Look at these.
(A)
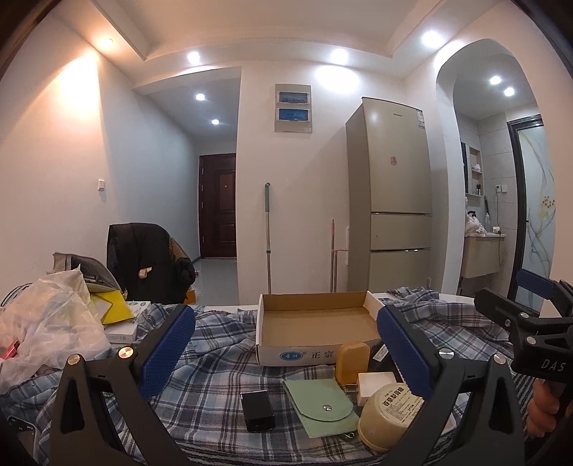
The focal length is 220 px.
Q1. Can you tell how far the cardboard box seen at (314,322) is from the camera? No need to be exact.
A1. 0.4 metres

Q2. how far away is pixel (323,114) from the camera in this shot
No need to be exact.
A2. 1.7 metres

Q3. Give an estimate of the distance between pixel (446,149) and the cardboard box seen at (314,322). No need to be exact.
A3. 1.8 metres

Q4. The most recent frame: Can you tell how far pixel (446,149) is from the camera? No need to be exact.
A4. 1.4 metres

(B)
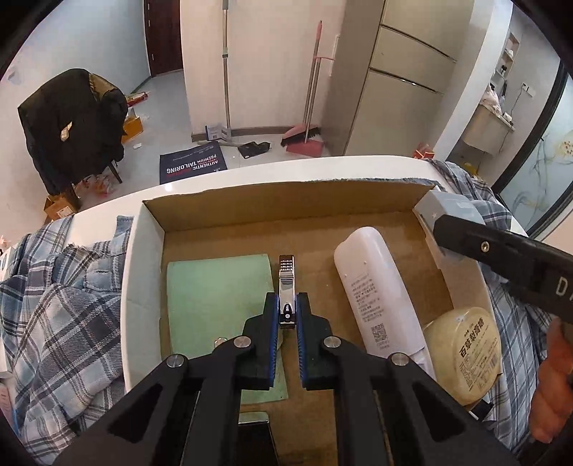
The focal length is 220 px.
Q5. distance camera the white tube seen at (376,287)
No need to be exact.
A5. 0.1 metres

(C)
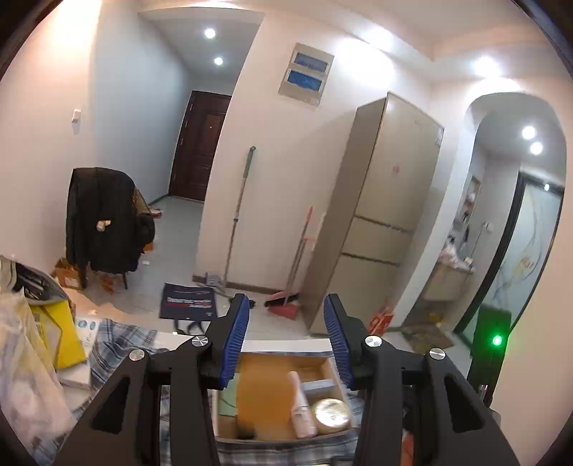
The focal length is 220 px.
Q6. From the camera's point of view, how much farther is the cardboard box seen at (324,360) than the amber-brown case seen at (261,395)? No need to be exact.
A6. 0.1 metres

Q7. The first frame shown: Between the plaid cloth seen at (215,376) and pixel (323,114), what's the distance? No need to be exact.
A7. 2.0 metres

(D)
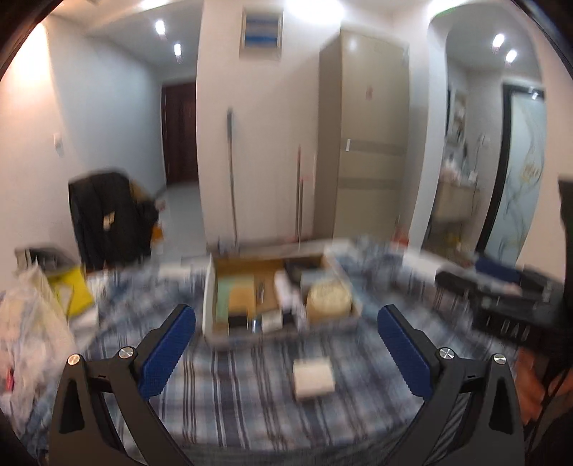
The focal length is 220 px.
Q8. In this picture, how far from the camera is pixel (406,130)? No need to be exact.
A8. 1.2 metres

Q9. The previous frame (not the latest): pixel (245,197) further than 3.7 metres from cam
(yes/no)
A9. no

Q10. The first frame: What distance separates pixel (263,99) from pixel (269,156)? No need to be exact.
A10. 0.6 metres

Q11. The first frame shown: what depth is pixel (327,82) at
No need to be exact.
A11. 1.7 metres

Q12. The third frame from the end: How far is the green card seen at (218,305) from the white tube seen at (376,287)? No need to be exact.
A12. 0.1 metres

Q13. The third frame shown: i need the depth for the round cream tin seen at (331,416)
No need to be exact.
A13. 0.3 metres

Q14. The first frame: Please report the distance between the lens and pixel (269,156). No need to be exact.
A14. 1.7 metres

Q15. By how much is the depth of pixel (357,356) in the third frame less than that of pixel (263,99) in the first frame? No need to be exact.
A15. 1.6 metres

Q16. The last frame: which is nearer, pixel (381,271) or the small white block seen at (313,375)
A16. the small white block seen at (313,375)

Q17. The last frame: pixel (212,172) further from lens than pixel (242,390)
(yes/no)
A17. yes

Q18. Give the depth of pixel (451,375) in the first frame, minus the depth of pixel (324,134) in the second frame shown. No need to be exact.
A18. -1.4 metres

